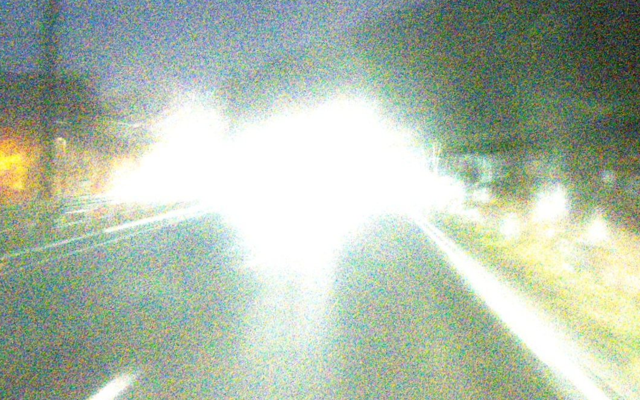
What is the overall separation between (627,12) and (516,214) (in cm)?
1161

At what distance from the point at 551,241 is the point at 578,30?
67.7 feet

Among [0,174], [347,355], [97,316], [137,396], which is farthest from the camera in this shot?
[0,174]

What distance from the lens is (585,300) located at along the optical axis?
1041 centimetres

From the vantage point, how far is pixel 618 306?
32.5 ft

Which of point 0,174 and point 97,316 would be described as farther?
point 0,174

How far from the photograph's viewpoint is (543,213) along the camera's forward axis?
15867 mm

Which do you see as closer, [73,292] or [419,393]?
[419,393]

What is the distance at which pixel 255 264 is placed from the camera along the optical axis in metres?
15.7

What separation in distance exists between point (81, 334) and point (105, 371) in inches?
81.1

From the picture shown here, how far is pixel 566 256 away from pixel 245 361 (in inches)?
274

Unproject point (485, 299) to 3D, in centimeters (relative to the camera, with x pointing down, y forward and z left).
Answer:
(114, 1155, -198)

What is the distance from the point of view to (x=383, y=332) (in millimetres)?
9180

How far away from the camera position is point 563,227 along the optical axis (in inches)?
562

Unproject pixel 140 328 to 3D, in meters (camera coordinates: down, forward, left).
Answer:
(1.17, 9.54, 1.72)

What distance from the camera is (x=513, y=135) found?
125ft

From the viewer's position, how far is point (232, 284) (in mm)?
13170

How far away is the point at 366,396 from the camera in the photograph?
22.2 feet

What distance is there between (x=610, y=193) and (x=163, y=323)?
18.8 feet

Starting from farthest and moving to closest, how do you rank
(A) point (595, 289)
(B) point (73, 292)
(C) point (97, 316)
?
(B) point (73, 292), (A) point (595, 289), (C) point (97, 316)

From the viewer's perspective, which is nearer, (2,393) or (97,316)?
(2,393)

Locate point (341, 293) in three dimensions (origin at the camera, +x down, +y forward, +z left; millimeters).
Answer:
(1117, 12281, -283)

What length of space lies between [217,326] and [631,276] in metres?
4.36
